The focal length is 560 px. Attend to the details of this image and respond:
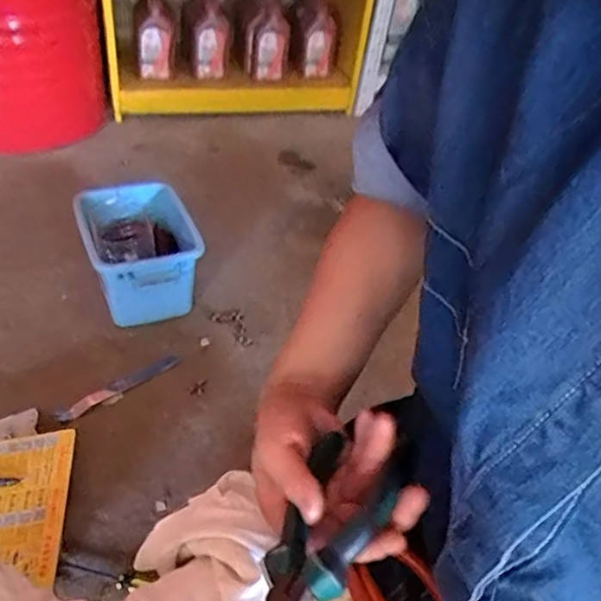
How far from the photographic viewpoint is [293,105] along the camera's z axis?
178.0 centimetres

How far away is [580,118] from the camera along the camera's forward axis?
209mm

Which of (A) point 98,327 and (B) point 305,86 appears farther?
(B) point 305,86

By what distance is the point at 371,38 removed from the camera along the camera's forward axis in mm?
1760

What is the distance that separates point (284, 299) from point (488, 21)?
2.912 ft

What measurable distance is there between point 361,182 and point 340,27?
1602mm

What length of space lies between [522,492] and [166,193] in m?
0.946

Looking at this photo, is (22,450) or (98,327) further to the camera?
(98,327)

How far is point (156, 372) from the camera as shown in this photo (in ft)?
3.120

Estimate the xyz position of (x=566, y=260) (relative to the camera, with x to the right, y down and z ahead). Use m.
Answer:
(0.095, -0.014, 0.209)

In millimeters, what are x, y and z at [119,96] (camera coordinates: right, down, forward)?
(-499, -561, 1554)

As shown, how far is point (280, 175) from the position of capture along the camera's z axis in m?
1.539

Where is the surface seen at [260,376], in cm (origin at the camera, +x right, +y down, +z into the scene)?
(-7.0, 13.3, 97.1)

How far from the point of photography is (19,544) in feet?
1.895

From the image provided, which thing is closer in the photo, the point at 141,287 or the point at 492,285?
the point at 492,285

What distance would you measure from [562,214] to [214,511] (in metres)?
0.284

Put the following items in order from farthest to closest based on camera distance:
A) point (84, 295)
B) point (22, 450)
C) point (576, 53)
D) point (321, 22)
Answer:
point (321, 22)
point (84, 295)
point (22, 450)
point (576, 53)

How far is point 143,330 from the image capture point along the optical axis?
102.0 cm

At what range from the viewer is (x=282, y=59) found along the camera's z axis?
1.779 metres

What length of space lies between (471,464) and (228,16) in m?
1.782

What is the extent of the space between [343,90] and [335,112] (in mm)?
81

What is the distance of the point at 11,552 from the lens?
57.0 centimetres

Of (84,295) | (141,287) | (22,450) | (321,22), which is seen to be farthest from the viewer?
(321,22)
